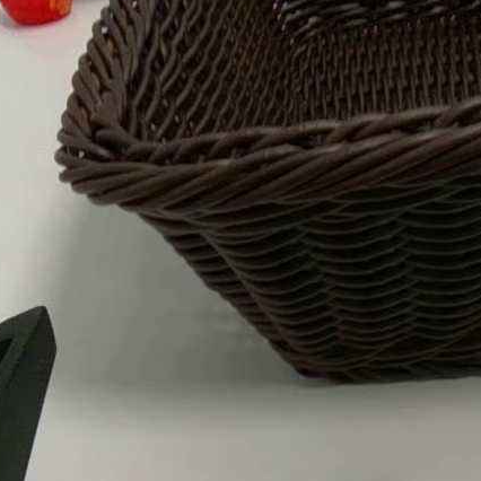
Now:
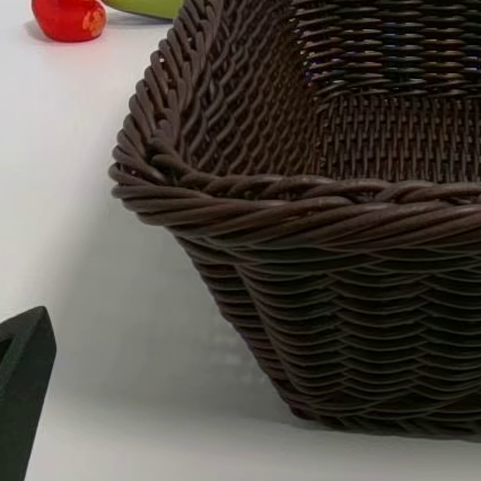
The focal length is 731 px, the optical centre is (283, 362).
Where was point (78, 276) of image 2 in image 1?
[73, 262]
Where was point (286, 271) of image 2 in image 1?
[251, 231]
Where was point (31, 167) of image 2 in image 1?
[15, 160]
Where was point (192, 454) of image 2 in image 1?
[201, 428]
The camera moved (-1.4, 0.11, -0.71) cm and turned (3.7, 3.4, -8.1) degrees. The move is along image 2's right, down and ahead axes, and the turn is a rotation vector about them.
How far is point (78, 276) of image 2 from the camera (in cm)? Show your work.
In image 1: (73, 262)
Lens distortion: small
With the camera's turn undone = (73, 262) rotated by (-3.7, -3.4, 8.1) degrees = (40, 276)
Shift in x = 40 - 78 = -38 px
Pixels from centre = 40 - 283 = -243 px
Depth = (focal length * move right - pixels from centre * move ahead) / shift = (731 * (-1.4) - (-243) * (-0.71)) / (-38) = (-1023.4 - 172.53) / (-38) = -1195.93 / (-38) = 31.5 cm
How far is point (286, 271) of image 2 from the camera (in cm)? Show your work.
In image 1: (251, 231)
Lens distortion: small
With the camera's turn undone = (251, 231) rotated by (-3.7, -3.4, 8.1) degrees = (223, 272)
Shift in x = 223 - 286 = -63 px
Pixels from centre = 223 - 283 = -60 px
Depth = (focal length * move right - pixels from centre * move ahead) / shift = (731 * (-1.4) - (-60) * (-0.71)) / (-63) = (-1023.4 - 42.6) / (-63) = -1066 / (-63) = 16.9 cm
